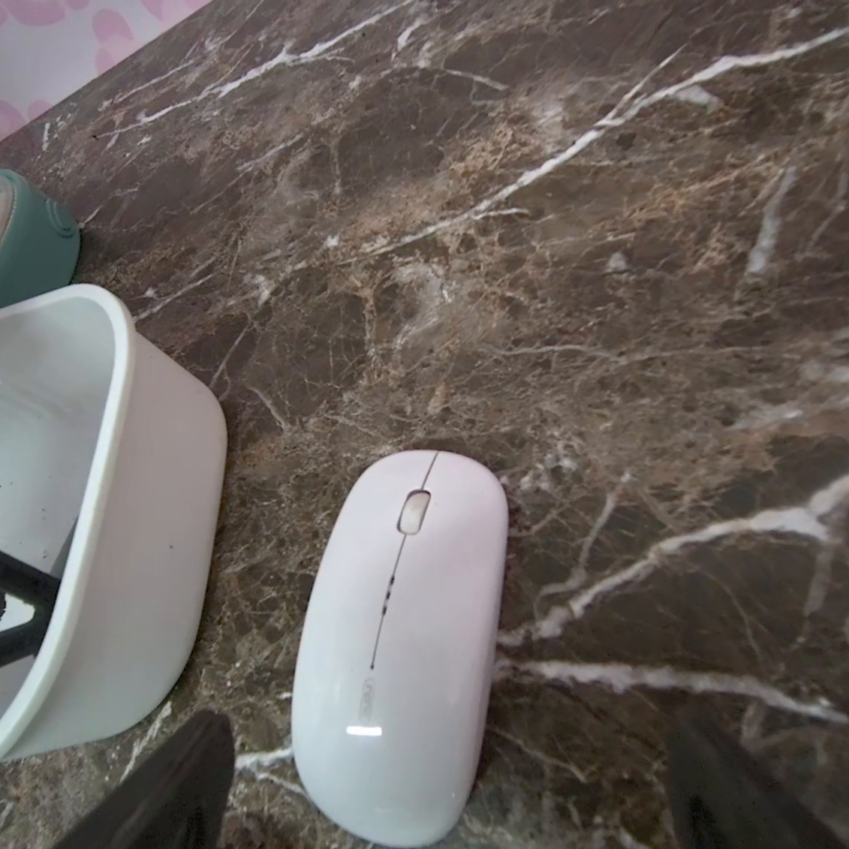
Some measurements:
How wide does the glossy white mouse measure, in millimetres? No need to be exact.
58 mm.
